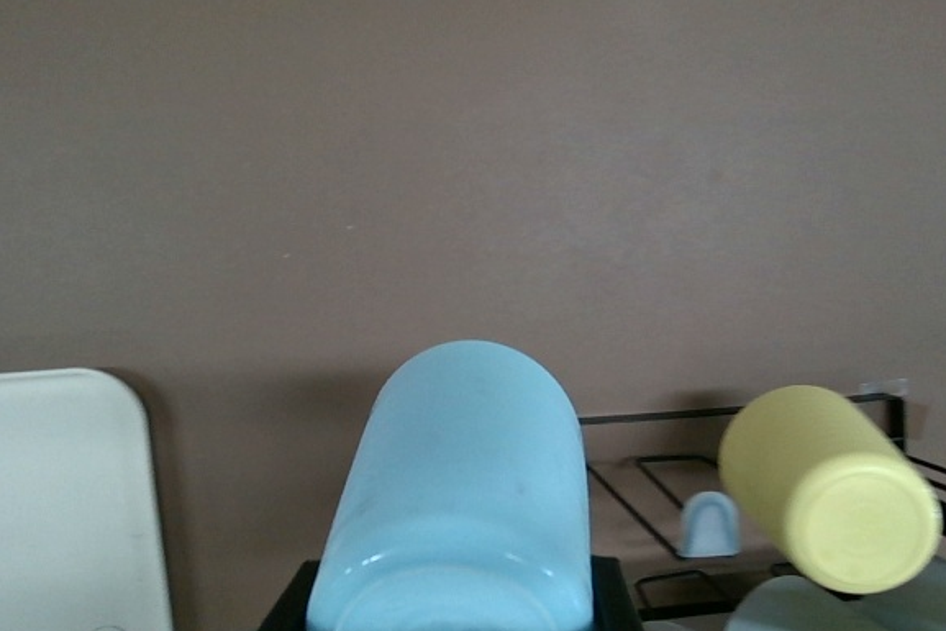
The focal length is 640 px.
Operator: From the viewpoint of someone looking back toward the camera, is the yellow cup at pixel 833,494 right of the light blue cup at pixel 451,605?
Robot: no
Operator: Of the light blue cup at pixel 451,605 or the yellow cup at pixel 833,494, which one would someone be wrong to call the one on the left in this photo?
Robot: the yellow cup
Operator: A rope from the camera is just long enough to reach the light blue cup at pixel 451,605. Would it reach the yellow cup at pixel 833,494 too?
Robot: no
